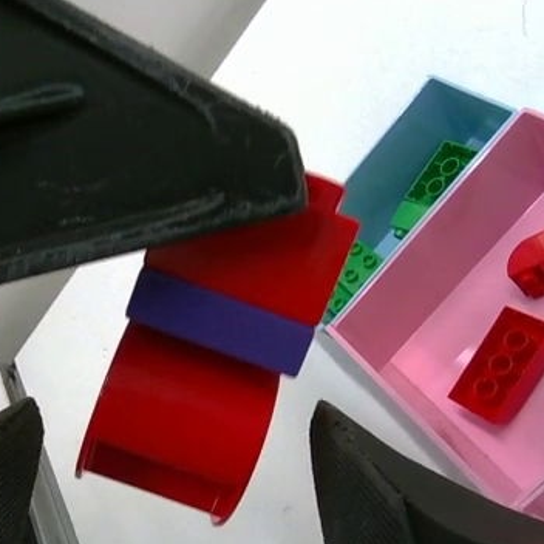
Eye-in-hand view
Input: If the frame were rotated by one half-turn, where would the red lego brick at (510, 362) sit relative to the purple brick at (193, 314), right or left?
Output: left
Input: If you subtract the horizontal image position of the purple brick at (193, 314) from that of the red lego brick at (510, 362), measured from the left edge, is the result positive?
Output: yes
Input: With focus locked on the red lego brick at (510, 362), does the purple brick at (193, 314) sit in front of the focus or behind the focus?
Output: in front of the focus
